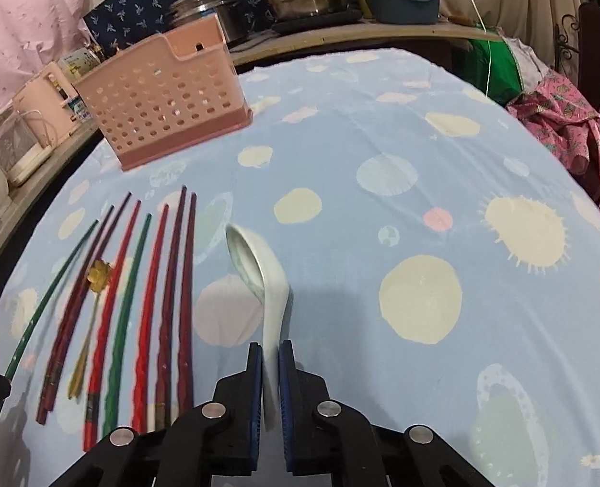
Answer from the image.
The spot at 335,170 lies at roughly nine inches from the camera.
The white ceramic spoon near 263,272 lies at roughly six inches from the camera.
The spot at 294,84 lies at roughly sixteen inches from the camera.
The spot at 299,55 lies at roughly twenty-five inches from the camera.
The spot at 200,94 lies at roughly eleven inches from the camera.
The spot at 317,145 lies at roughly ten inches from the camera.
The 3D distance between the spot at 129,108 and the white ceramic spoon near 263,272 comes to eleven inches.
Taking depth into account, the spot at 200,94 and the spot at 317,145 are six inches apart.
